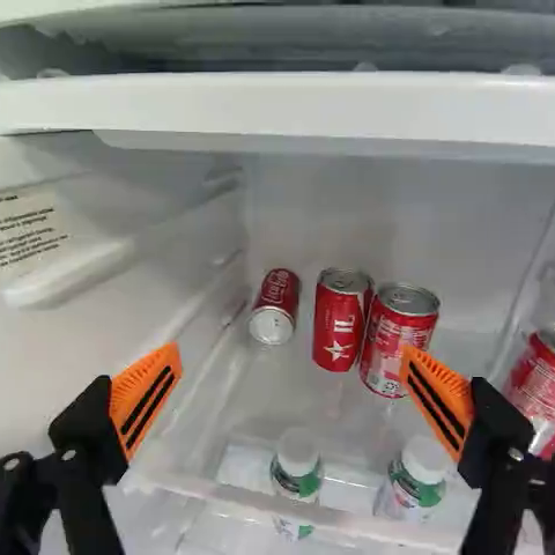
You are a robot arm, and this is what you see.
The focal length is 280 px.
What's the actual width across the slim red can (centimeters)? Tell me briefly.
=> A grasp on the slim red can requires a jaw opening of about 5.0 cm.
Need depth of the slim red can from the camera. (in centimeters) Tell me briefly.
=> The distance between the lens and the slim red can is 26.2 cm.
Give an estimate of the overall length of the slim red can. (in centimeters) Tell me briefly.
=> The object referred to as the slim red can is roughly 10.8 cm long.
